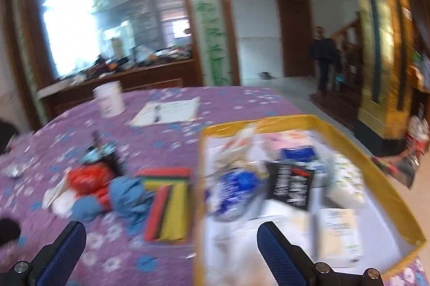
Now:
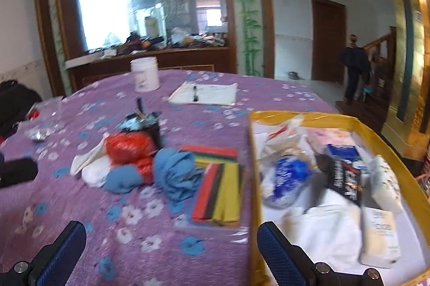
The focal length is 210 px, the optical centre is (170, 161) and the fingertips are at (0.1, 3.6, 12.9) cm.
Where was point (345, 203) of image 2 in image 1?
[288, 211]
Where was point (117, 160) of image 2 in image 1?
[80, 191]
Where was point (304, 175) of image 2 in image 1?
[251, 186]
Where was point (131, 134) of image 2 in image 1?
[89, 167]
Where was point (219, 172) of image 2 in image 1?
[169, 194]
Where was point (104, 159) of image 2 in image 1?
[70, 192]
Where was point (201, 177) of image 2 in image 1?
[153, 200]
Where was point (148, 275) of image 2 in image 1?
out of view
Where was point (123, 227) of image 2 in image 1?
[88, 251]
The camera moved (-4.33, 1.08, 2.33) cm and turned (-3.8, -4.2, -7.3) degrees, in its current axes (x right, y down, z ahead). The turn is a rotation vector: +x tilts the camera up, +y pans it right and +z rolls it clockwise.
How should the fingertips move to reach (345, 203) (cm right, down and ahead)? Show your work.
Same point in image 1: (288, 211)
Lens distortion: too large to triangulate
Estimated depth ≈ 13.7 cm
Right of the camera ≈ 15.7 cm
Down from the camera ≈ 3.8 cm
From the fingertips = (right, down, depth) - fingertips = (15.7, 3.8, 13.7) - (0.1, 3.6, 12.9) = (15.6, 0.2, 0.8) cm
If I closed now, would that point be between the fingertips? no
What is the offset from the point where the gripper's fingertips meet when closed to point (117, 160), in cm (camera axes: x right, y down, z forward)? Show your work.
Same point in image 1: (80, 191)
Lens distortion: too large to triangulate
Estimated depth ≈ 25.3 cm
Right of the camera ≈ -6.6 cm
Down from the camera ≈ -0.2 cm
From the fingertips = (right, down, depth) - fingertips = (-6.6, -0.2, 25.3) - (0.1, 3.6, 12.9) = (-6.7, -3.8, 12.4) cm
If I closed now, would that point be between the fingertips? no
